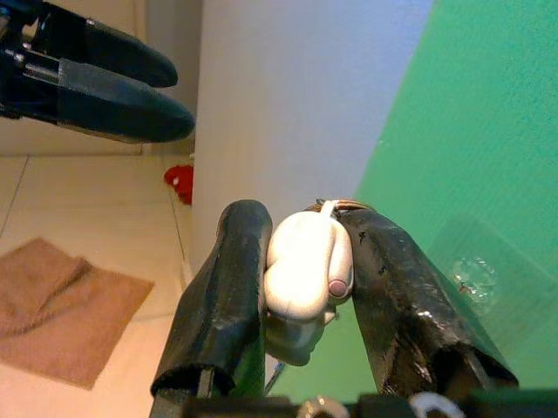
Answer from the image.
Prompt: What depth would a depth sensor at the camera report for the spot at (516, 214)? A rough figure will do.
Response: roughly 16 centimetres

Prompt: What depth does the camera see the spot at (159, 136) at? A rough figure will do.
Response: roughly 16 centimetres

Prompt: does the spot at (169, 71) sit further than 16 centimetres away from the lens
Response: yes

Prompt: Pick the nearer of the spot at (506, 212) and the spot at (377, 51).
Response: the spot at (506, 212)

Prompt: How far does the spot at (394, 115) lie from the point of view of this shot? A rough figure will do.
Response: roughly 24 centimetres

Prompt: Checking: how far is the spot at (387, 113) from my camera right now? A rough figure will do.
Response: roughly 25 centimetres

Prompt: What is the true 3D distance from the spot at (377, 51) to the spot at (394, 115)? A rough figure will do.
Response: roughly 6 centimetres

